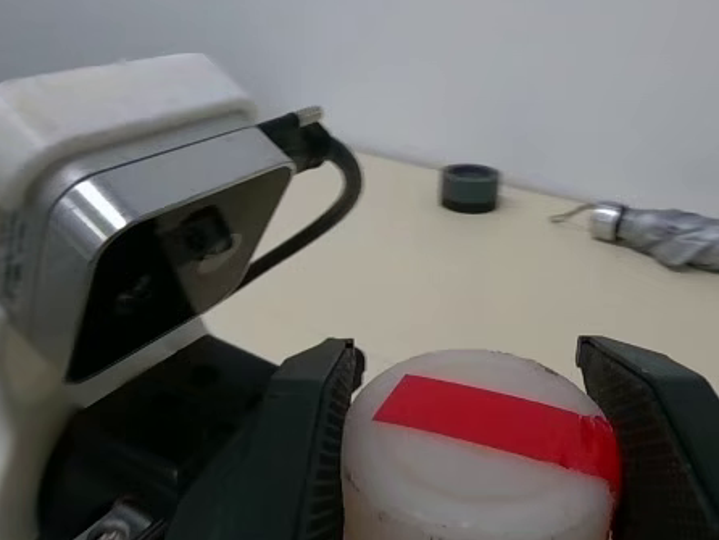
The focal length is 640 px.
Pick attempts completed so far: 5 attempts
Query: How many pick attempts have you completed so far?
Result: I have completed 5 pick attempts so far.
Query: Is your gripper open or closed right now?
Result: My gripper is closed around a white object with a red strip on it.
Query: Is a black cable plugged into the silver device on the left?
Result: Yes, a black cable is plugged into the silver device.
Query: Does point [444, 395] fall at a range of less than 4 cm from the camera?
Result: No
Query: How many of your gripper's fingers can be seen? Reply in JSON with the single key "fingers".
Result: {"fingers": 2}
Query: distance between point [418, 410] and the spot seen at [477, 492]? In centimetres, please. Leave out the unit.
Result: 1.5
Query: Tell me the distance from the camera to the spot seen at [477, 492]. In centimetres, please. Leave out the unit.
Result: 7.4
